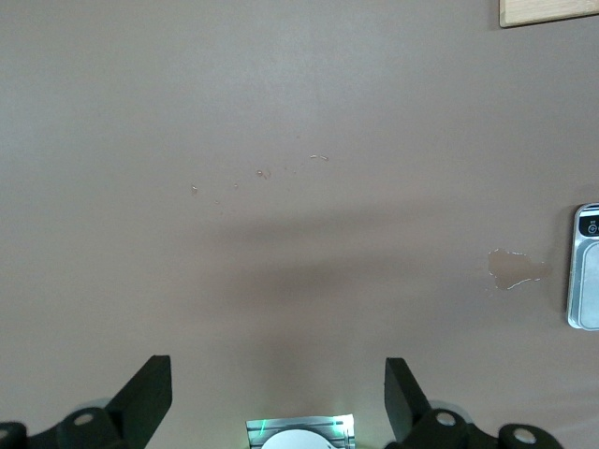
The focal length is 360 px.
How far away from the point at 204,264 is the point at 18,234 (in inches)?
11.84

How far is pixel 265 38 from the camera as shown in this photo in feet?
1.61

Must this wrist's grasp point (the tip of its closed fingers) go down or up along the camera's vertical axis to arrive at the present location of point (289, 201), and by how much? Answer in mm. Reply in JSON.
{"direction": "up", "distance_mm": 103}

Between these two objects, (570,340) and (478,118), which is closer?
(478,118)

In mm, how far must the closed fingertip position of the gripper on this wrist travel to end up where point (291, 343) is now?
468

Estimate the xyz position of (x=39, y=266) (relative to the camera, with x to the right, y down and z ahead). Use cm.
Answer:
(-42.8, 6.1, 58.6)

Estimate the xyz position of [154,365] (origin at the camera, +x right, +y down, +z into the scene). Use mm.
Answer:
(-57, 53, 139)

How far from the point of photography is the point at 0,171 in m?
0.55

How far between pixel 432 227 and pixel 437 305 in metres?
0.13

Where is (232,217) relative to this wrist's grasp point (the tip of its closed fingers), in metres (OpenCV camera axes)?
(-0.097, -0.079, 0.394)

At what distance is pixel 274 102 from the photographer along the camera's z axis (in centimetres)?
51.3

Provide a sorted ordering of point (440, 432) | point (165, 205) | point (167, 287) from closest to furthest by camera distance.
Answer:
1. point (440, 432)
2. point (165, 205)
3. point (167, 287)

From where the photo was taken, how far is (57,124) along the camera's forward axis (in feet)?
1.73

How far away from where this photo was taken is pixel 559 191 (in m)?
0.54

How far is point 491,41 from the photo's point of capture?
0.49 m

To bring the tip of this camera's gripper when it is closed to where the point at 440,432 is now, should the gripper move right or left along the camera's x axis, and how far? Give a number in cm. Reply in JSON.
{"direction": "right", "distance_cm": 4.8}

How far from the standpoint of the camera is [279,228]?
56.2cm

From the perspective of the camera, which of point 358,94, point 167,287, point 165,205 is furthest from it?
point 167,287

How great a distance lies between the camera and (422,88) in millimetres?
504

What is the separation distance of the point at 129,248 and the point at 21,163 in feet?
0.66

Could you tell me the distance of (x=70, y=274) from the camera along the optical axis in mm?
589

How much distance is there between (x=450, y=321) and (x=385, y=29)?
0.46 meters

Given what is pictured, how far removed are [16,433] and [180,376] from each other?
23.33 inches

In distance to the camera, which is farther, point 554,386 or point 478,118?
point 554,386

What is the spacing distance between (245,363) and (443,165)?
0.46m

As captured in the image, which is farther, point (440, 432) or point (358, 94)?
point (358, 94)

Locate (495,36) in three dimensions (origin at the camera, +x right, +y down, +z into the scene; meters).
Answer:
(0.261, -0.259, 0.485)
